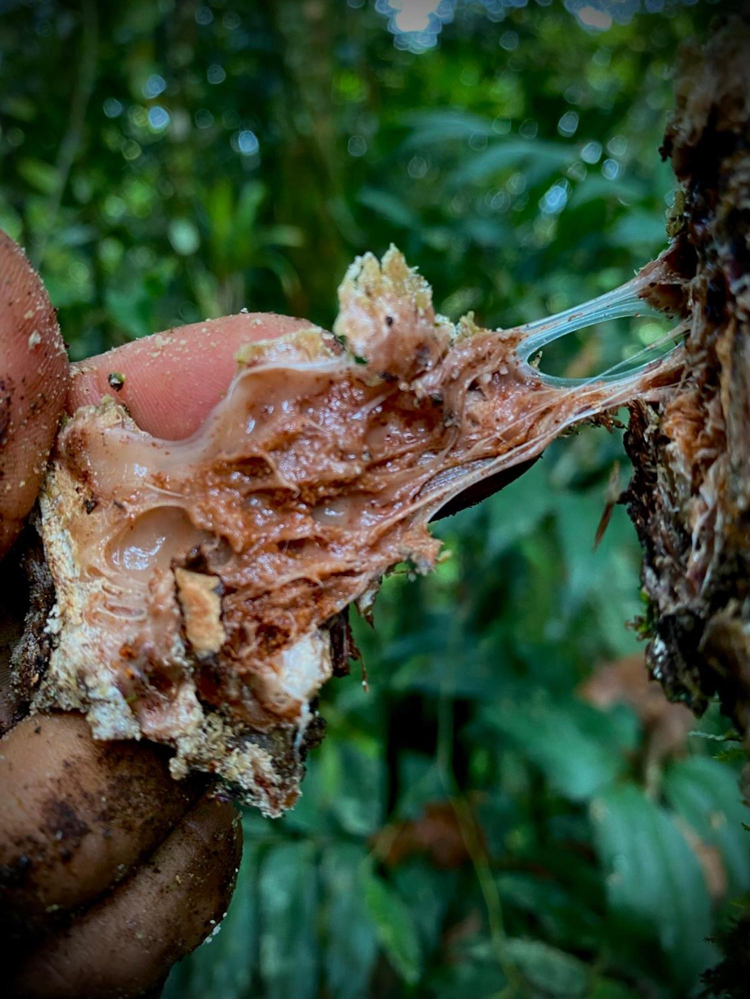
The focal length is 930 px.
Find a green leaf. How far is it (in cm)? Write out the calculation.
Pixel: (653, 878)
Opposite edges: (611, 788), (697, 974)
Size in pixels = √((697 − 611)² + (974 − 788)²) = 205 px
Real size ≈ 11.0 cm
Distance from the camera = focal length × real size ÷ size in pixels = 930 × 11.0 ÷ 205 = 49.9 cm
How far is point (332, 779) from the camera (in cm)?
58.3
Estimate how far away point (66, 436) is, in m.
0.355
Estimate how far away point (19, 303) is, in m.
0.328
